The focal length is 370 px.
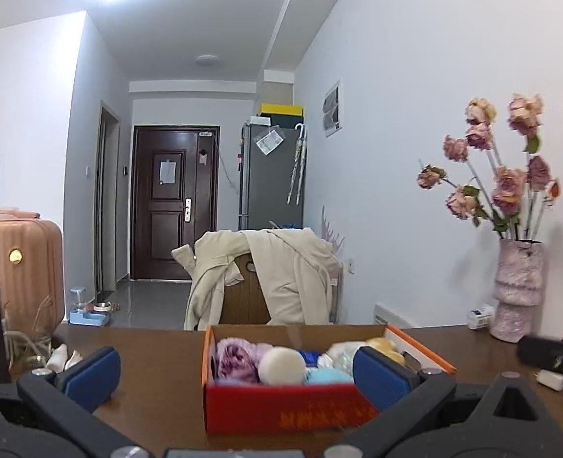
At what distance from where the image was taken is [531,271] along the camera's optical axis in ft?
2.279

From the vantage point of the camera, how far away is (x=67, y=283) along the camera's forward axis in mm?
2521

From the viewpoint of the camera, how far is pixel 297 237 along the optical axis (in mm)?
1327

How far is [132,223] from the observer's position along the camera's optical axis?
457.9 cm

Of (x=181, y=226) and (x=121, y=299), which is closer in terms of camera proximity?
(x=121, y=299)

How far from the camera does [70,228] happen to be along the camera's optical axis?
8.594 ft

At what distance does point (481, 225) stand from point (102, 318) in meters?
2.711

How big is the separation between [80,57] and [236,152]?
8.390ft

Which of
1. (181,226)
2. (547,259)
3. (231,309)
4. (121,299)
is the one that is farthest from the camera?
(181,226)

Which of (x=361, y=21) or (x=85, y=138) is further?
(x=85, y=138)

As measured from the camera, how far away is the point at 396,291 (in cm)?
153.4

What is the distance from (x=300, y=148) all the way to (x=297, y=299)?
2.178 m

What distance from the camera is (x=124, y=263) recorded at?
4.412 metres

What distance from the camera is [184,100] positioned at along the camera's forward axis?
4607mm

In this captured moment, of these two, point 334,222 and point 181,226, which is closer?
point 334,222

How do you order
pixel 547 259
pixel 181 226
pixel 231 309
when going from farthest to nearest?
pixel 181 226 > pixel 231 309 > pixel 547 259

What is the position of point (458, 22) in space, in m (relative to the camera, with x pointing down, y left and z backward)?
(-0.726, -0.635, -1.021)

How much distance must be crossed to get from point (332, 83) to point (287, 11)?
724mm

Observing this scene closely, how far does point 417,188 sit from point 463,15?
71.1 cm

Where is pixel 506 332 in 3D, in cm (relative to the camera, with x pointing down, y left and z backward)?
(22.9, -54.8, -73.3)

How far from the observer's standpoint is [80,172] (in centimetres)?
280.7

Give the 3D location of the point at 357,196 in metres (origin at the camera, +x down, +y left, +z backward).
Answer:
(-0.186, -0.434, -2.066)

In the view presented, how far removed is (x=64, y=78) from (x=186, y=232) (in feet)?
8.890
